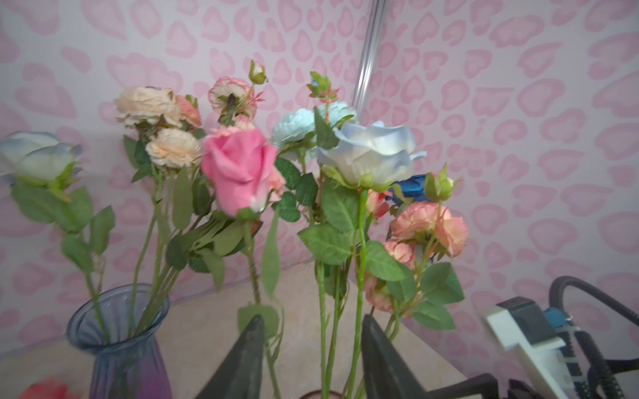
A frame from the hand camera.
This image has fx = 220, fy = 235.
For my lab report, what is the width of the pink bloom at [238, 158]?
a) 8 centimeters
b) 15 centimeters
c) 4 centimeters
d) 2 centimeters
c
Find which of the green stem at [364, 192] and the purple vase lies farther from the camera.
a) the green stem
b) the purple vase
b
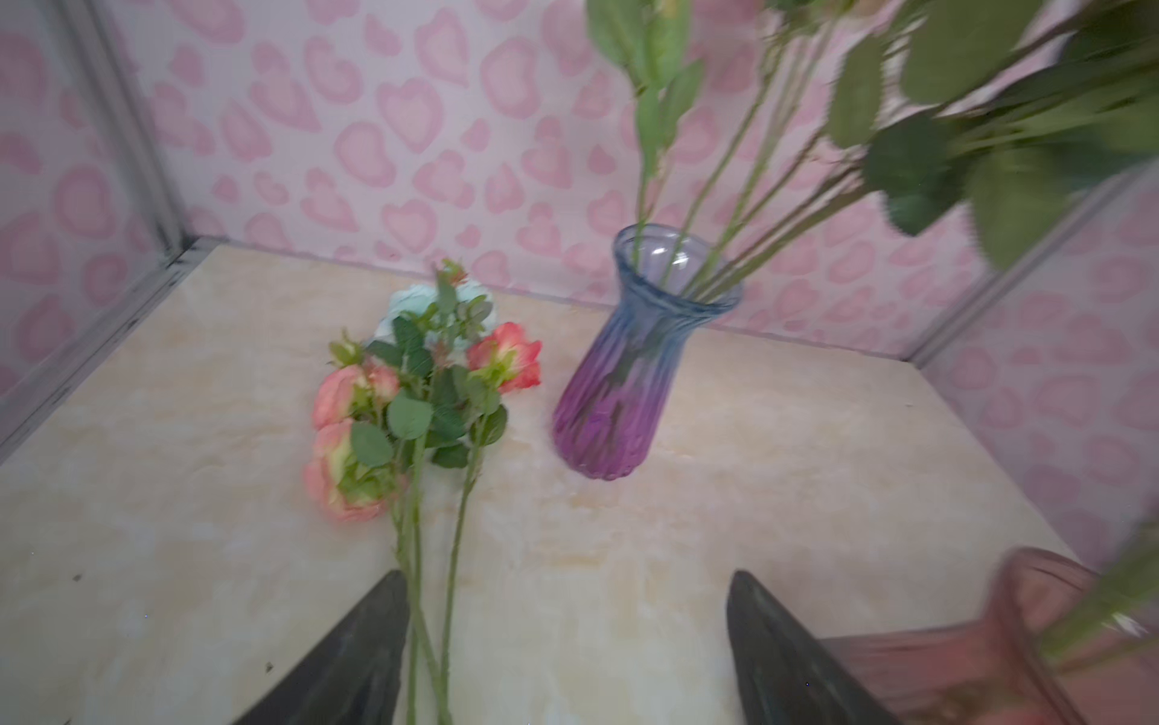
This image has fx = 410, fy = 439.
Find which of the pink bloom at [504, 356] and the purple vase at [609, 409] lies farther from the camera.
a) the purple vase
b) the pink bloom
b
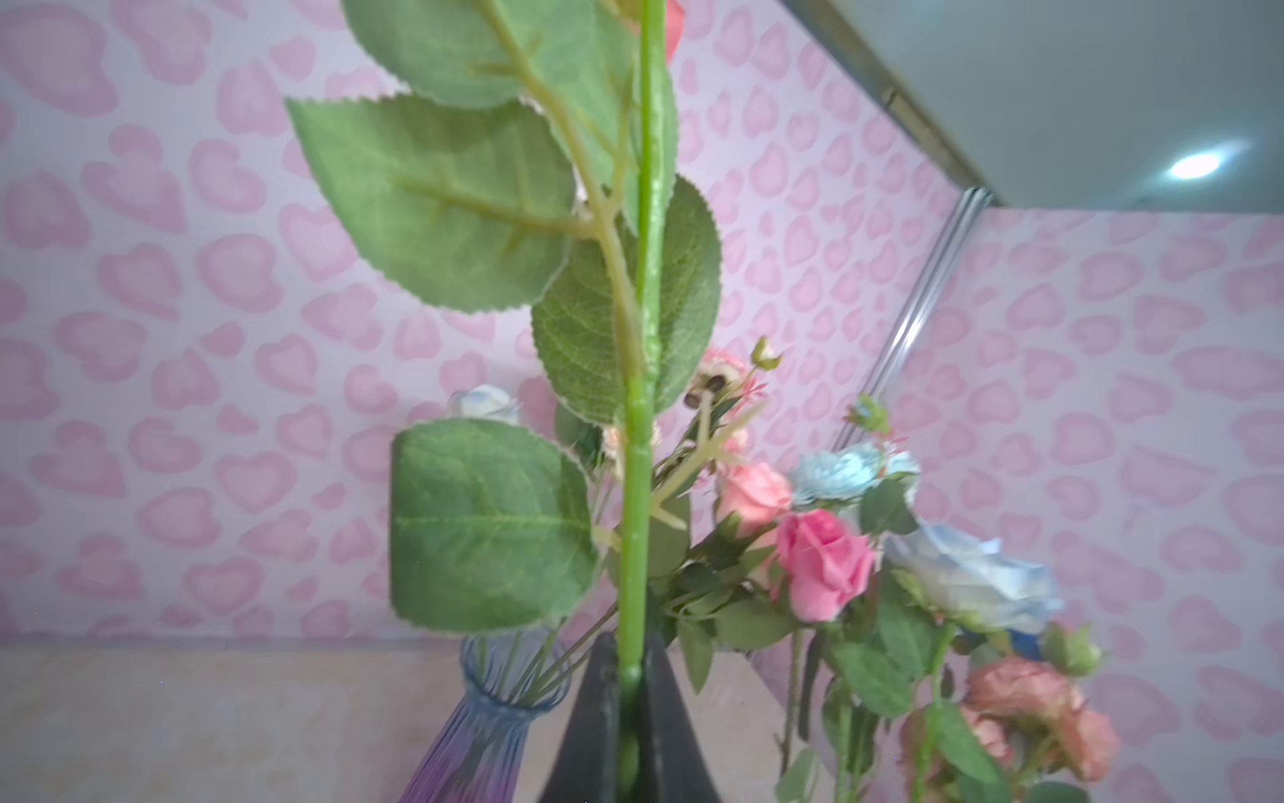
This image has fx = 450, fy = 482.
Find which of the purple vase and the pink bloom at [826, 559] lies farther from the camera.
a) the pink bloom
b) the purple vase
b
